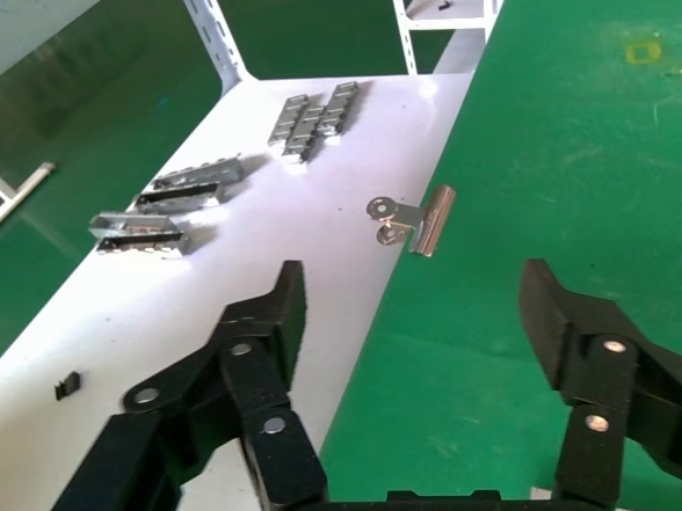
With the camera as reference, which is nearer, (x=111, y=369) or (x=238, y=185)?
(x=111, y=369)

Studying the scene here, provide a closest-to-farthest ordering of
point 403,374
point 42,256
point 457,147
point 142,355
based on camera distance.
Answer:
point 403,374, point 457,147, point 142,355, point 42,256

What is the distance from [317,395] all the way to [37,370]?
1.059 feet

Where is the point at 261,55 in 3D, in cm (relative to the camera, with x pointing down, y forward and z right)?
(-89.6, 228.3, -35.0)

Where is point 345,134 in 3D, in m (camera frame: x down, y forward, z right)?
(-0.158, 0.664, 0.007)

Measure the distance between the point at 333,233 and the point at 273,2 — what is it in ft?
8.093

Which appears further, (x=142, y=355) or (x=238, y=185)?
(x=238, y=185)

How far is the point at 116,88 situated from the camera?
2609 millimetres

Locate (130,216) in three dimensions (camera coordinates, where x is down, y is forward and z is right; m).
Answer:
(-0.049, 0.646, -0.260)

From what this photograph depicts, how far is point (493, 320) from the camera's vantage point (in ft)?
1.017

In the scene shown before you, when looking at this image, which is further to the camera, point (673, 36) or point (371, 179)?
point (371, 179)

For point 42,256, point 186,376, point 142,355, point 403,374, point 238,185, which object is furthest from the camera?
point 42,256

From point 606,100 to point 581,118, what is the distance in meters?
0.033

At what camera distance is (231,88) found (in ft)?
2.717

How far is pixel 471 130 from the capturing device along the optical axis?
17.35 inches

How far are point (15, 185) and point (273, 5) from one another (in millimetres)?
1480

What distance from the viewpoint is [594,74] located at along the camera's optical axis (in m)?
0.446

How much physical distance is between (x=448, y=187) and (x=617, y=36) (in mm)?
257

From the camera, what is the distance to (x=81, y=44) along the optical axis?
10.275 feet

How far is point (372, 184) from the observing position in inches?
23.08

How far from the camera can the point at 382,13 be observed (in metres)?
2.238

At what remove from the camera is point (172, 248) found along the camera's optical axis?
592mm

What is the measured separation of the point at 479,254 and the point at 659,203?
131 mm
